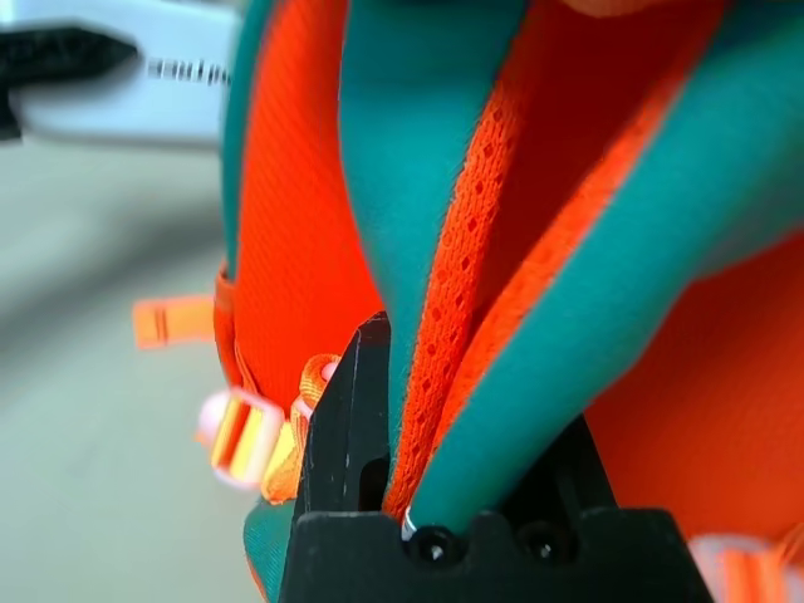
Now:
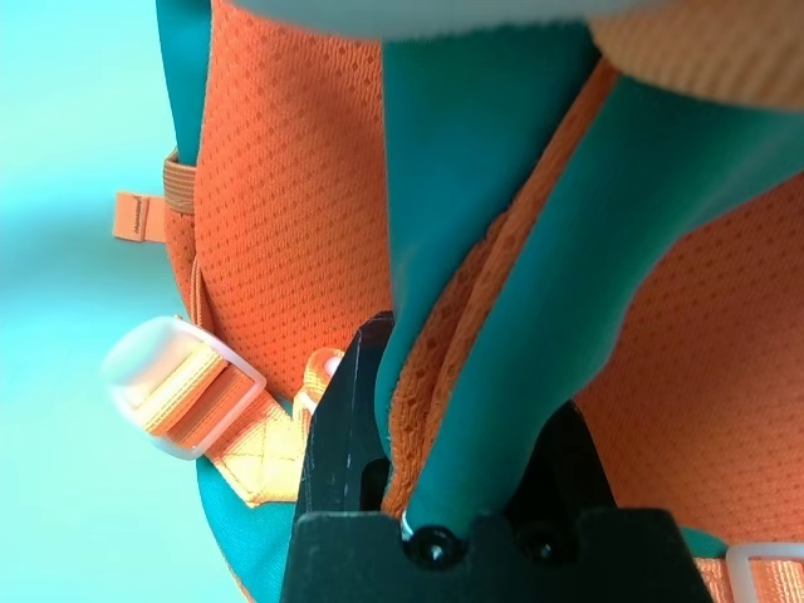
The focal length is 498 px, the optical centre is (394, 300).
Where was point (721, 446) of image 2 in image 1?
hidden
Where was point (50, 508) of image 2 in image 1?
out of view
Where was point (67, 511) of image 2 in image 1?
out of view
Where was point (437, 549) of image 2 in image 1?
on the gripper
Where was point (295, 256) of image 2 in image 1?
hidden
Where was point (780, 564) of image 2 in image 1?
out of view
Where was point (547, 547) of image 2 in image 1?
on the gripper
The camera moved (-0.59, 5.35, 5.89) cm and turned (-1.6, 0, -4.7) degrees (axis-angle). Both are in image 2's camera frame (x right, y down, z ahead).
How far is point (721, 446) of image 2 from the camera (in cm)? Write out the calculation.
Match in image 1: hidden, so can't triangulate
Estimated depth ≈ 10.5 cm
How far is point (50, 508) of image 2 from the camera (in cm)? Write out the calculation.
Match in image 1: out of view, so can't triangulate
Estimated depth ≈ 17.2 cm
